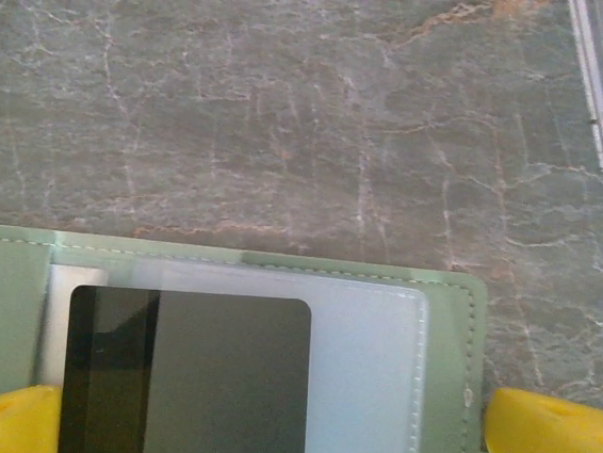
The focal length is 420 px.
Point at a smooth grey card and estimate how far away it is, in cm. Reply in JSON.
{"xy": [229, 372], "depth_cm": 8.9}
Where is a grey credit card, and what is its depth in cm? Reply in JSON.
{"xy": [184, 409], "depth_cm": 8.8}
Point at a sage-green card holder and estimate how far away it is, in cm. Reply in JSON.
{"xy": [393, 445], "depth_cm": 9.8}
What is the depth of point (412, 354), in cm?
10.0
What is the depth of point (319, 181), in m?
0.10
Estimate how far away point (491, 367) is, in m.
0.10
